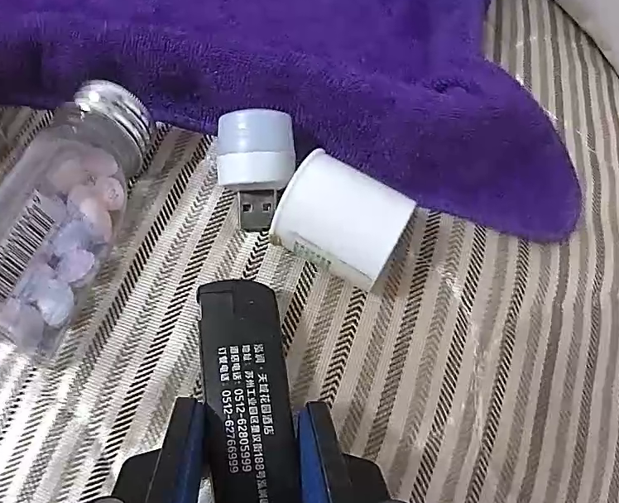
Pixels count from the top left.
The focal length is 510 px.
(1) How far does point (x=500, y=341) sit from point (x=343, y=180) in cm? Just the number.
Solution: 6.8
(2) For point (x=343, y=180) and point (x=584, y=94), which is farther from the camera?
Solution: point (x=584, y=94)
(3) Give me the range from the camera to point (x=500, y=341). Give it in cm. Just the number.
Solution: 14.5
(4) depth check: point (x=608, y=184) vs point (x=145, y=137), which is farther
Solution: point (x=608, y=184)
